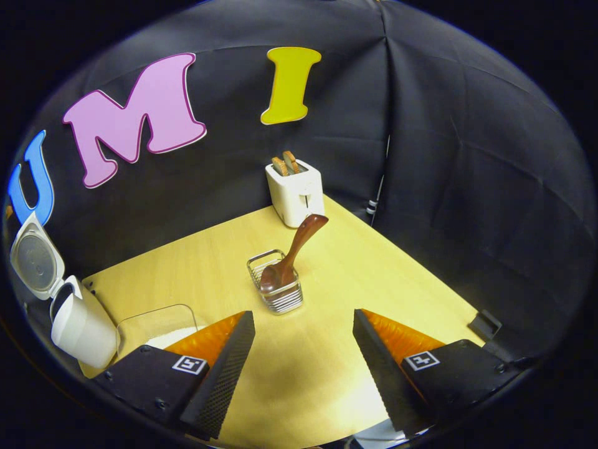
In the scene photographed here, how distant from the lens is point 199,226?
0.629m

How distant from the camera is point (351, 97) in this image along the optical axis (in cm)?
51.4

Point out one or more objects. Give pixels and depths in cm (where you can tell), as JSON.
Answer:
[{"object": "wire chopstick holder", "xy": [276, 295]}, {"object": "white rice cooker", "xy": [76, 321]}, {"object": "brown wooden spoon", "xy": [293, 252], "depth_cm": 32.4}, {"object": "white toaster", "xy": [294, 192], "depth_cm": 52.6}, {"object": "table", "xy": [195, 268], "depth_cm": 50.3}]

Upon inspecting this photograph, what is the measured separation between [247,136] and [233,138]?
41mm

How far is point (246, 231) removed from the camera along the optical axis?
0.621m

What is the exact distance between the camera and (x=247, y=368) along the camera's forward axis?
0.910 feet

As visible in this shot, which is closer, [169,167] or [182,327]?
[182,327]

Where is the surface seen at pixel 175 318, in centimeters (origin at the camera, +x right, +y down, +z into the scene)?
(-24.9, 21.4, 30.5)

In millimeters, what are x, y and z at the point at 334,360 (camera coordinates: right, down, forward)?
(68, 285, 285)

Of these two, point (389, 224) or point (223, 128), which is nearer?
point (223, 128)

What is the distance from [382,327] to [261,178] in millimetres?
616

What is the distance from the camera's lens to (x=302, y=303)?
1.288 ft

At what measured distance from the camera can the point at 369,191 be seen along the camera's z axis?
796 millimetres

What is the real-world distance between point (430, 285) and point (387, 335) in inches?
16.01

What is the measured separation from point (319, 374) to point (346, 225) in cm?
47.0

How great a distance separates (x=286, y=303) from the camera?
36.4 cm

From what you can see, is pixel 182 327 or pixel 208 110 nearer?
pixel 182 327

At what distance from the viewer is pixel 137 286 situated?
0.437m
